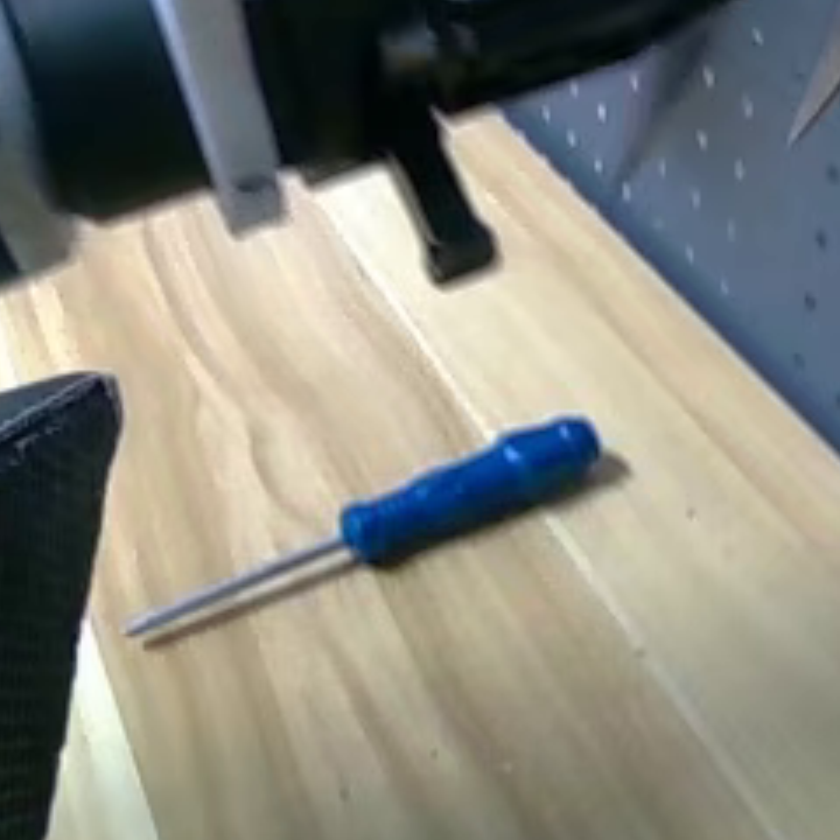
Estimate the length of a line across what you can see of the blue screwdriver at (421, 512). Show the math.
Physical size: about 15.2 cm
Edge pixels: (135, 635), (595, 438)
Size in the image = sqrt((595 - 135)^2 + (635 - 438)^2) = 500 px
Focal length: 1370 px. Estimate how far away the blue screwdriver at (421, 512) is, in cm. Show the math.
Distance = focal length * physical size / size in the image = 1370 * 15.2 / 500 = 41.6 cm
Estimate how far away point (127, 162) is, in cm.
23.3
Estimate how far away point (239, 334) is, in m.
0.505
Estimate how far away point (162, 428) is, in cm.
46.4
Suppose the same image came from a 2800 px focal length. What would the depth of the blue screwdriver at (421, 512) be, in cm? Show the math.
Distance = focal length * physical size / size in the image = 2800 * 15.2 / 500 = 85.1 cm
